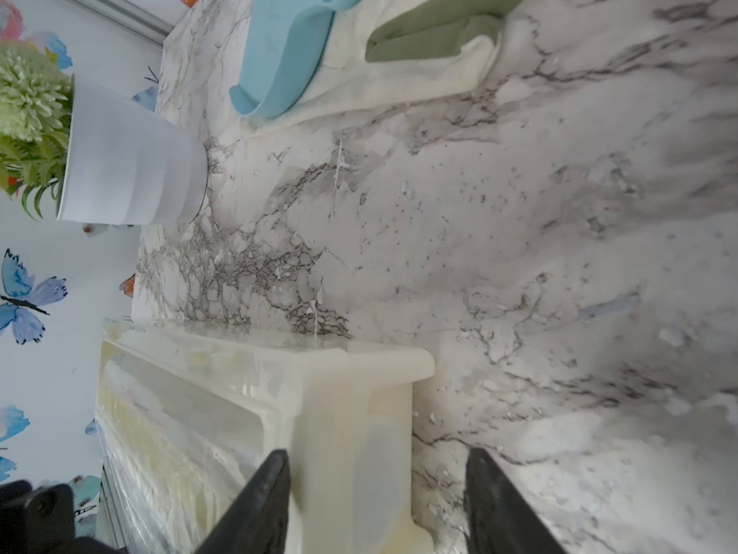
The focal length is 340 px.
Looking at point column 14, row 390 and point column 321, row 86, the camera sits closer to point column 321, row 86.
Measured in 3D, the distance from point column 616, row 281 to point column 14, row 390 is 80.5 cm.
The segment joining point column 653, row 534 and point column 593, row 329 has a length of 5.7 cm.
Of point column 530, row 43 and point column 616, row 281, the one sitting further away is point column 530, row 43.
